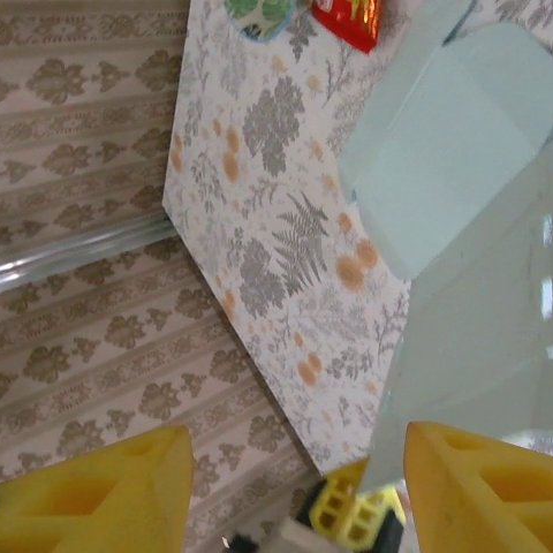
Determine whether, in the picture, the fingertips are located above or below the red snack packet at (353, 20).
Below
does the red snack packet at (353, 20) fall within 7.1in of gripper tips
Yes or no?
No
